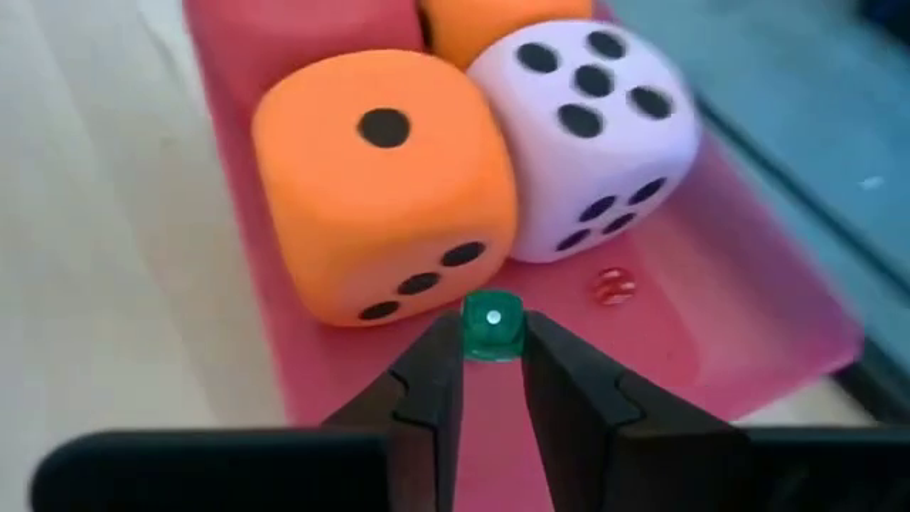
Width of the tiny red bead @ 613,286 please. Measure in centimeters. 2.2 centimeters
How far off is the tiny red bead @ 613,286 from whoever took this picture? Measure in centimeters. 22.1 centimeters
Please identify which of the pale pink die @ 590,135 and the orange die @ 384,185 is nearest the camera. the orange die
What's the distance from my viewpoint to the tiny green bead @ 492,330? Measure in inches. 3.9 inches
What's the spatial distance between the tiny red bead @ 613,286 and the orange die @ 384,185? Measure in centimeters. 13.3 centimeters
